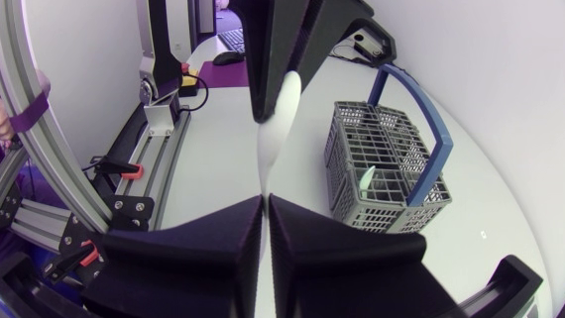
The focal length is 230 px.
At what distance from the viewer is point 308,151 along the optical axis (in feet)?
1.525

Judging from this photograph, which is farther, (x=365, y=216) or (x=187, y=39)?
(x=187, y=39)

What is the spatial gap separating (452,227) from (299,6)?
0.463 m

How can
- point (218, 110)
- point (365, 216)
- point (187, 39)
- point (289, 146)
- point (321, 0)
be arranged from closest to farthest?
point (321, 0)
point (365, 216)
point (289, 146)
point (218, 110)
point (187, 39)

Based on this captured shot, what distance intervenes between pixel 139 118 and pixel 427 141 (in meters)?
2.189

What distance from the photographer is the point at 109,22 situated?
3.727 ft

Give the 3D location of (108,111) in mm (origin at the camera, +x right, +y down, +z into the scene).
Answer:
(-1395, -357, 1389)

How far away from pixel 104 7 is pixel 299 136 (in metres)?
1.834

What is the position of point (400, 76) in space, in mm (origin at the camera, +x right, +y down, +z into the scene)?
(163, -108, 262)

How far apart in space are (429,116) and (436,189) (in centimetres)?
11.5

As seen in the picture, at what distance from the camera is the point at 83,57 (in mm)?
968

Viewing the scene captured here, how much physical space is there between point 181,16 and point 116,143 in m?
1.734

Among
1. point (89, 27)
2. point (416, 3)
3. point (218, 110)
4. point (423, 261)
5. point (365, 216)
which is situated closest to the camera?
point (365, 216)

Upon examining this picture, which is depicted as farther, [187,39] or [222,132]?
[187,39]

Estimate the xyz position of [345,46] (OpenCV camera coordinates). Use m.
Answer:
(0.367, -0.631, 1.129)

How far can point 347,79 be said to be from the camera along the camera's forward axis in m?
0.760

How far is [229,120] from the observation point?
0.524 meters

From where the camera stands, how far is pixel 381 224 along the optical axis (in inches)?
9.84

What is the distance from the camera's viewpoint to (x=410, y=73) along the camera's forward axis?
873 millimetres

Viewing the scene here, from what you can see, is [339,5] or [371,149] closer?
[339,5]

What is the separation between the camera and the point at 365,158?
285 mm

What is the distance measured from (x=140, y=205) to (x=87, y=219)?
10.9 cm

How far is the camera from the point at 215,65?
30.33 inches
